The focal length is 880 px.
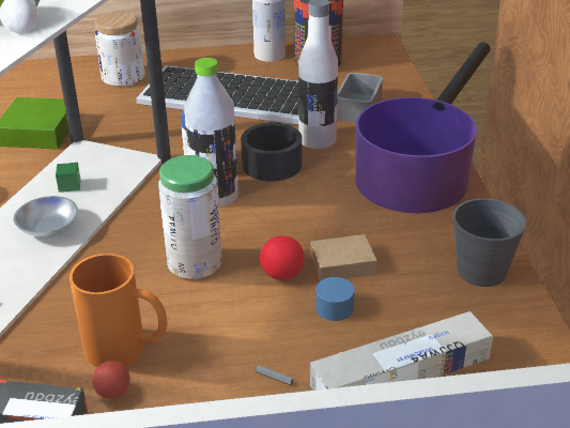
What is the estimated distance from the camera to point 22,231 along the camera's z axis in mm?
1181

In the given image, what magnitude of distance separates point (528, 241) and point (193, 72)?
0.727 m

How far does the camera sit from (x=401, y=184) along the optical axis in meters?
1.220

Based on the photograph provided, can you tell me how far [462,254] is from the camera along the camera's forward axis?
1.097 metres

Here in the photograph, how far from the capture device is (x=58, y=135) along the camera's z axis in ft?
4.581

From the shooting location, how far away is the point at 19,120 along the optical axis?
140.7cm

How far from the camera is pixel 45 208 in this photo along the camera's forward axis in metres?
1.237

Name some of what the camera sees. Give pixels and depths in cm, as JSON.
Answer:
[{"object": "bulb", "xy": [20, 11], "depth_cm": 99.7}, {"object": "pot", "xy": [420, 137], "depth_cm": 135.7}, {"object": "ball", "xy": [281, 257], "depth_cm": 109.2}, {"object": "cylinder", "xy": [335, 299], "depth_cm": 105.1}]

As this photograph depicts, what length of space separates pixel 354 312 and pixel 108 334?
0.299 meters

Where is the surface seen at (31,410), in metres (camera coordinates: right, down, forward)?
(-0.261, 0.202, 0.906)

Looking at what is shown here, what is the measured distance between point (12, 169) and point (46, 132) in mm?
81

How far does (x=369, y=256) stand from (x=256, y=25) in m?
0.655

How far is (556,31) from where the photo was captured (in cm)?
151.4

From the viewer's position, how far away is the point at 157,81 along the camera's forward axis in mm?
1281

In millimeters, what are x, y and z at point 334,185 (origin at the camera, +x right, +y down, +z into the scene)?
(73, -42, 1304)
